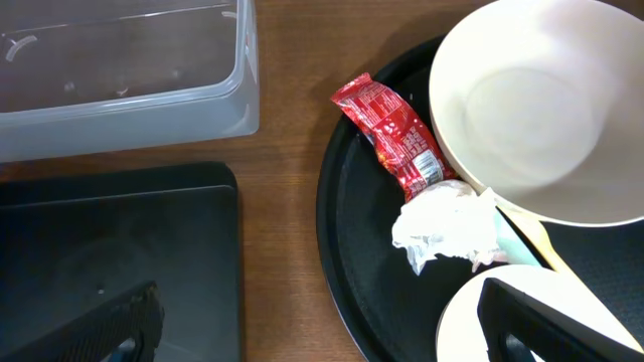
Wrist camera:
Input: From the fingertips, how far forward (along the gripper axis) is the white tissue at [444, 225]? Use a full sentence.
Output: Along where the gripper points, the separation between its tips and the white tissue at [444, 225] is 13.6 cm.
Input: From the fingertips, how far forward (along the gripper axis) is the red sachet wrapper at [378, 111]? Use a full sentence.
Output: Along where the gripper points, the separation between its tips and the red sachet wrapper at [378, 111] is 20.2 cm.
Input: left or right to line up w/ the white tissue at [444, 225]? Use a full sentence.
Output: With the gripper as reference, the white tissue at [444, 225] sits to the right.
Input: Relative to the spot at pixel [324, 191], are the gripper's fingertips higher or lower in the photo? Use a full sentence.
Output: In the photo, the gripper's fingertips appear lower than the spot at pixel [324, 191].
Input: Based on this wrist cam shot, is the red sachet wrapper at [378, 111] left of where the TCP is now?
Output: Nope
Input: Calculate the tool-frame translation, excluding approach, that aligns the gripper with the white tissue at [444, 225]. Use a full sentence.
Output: The sideways and vertical offset from the gripper's axis to the white tissue at [444, 225] is 9.2 cm to the right and 6.7 cm down.
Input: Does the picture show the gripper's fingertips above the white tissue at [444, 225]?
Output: Nope.
